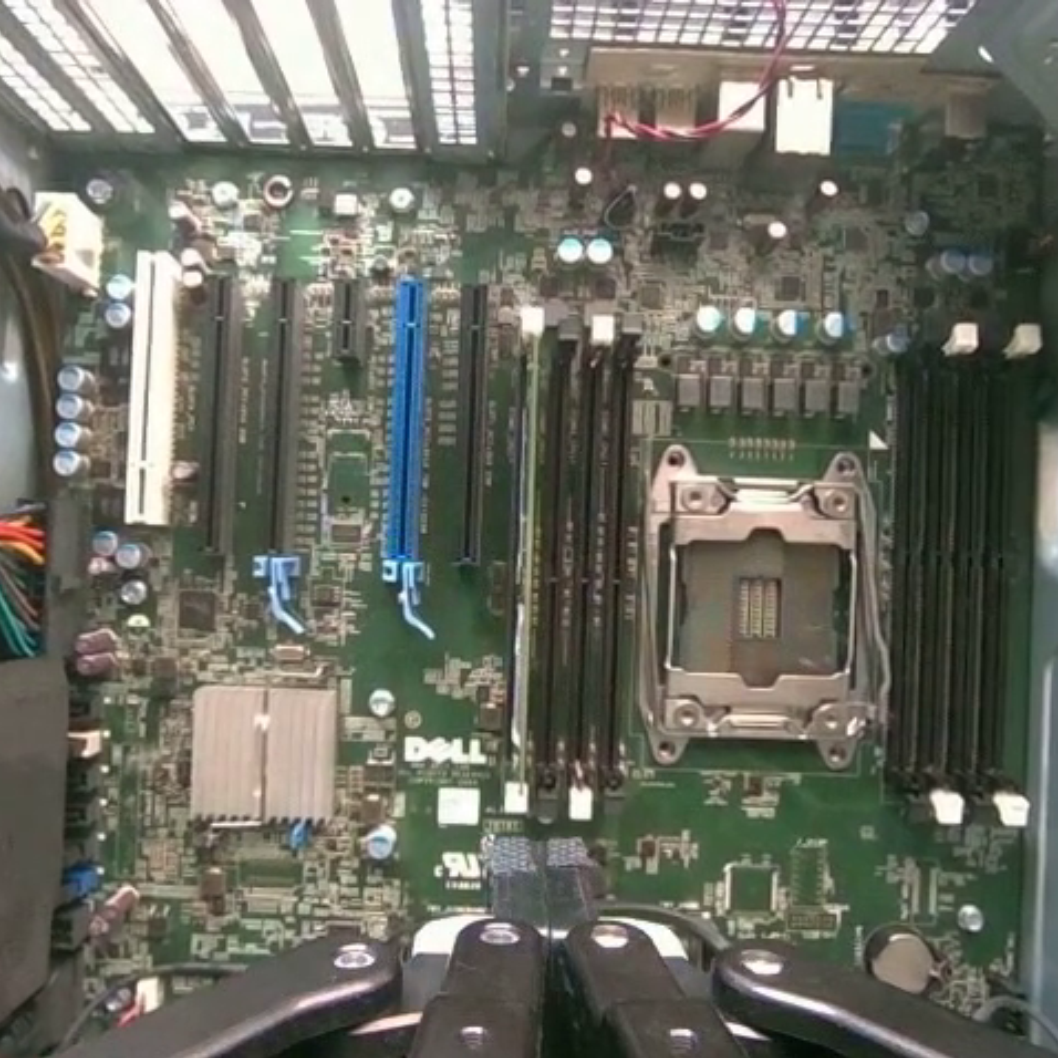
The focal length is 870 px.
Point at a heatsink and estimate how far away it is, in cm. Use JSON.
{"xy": [264, 755], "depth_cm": 28.1}
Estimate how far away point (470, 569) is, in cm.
28.9
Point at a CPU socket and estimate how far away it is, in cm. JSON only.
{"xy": [760, 596], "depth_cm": 28.7}
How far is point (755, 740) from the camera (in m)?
0.288
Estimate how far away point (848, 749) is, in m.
0.287
